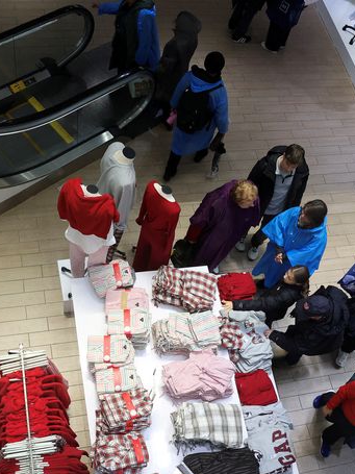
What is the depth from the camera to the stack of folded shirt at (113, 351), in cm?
504.3
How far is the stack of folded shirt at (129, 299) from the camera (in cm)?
537.5
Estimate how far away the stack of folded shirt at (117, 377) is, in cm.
494.5
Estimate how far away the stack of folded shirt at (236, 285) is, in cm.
578.1
